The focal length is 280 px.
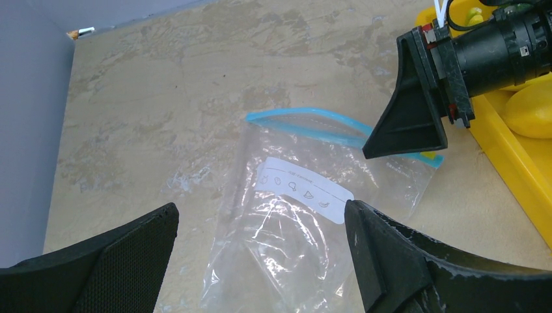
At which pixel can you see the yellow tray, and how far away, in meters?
[513,176], 0.296 meters

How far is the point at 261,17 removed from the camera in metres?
0.481

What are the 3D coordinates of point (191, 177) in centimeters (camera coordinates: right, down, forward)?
(-12.7, 2.6, 39.9)

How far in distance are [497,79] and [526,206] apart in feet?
0.541

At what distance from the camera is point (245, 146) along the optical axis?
401 millimetres

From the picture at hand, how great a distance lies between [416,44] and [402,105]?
5.1cm

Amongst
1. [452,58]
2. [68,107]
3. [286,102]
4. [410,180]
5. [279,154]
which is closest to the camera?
[452,58]

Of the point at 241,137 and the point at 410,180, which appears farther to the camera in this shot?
the point at 241,137

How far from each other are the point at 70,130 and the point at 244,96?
30.8 cm

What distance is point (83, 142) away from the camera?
0.457 meters

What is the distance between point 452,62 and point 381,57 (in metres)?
0.214

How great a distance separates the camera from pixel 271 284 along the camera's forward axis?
0.332 metres

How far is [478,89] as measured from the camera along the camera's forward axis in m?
0.229

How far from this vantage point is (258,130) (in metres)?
0.406

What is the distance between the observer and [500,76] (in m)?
0.218

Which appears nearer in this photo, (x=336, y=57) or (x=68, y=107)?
(x=336, y=57)

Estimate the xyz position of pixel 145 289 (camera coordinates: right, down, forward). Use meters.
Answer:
(-0.050, 0.048, 0.102)

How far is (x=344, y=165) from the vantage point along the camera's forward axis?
36.6cm
